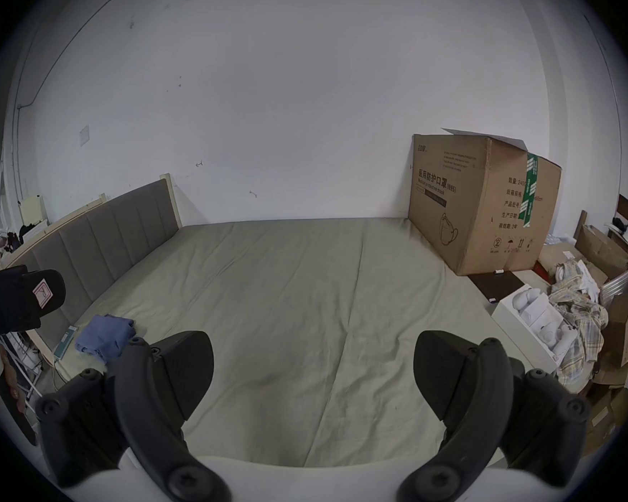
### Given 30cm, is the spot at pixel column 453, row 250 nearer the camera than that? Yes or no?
no

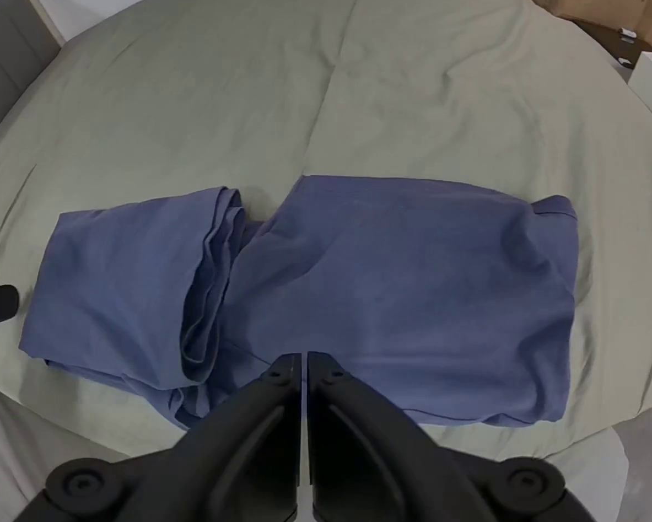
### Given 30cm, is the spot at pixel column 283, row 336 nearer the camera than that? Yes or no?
yes

